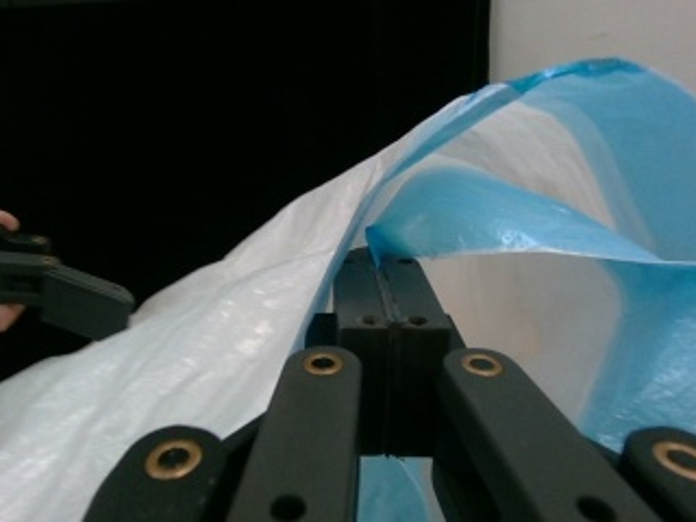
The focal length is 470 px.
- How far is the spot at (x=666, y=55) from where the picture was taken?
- 56.8 in
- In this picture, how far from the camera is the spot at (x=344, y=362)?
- 2.8 in
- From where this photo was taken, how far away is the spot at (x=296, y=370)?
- 2.7 in
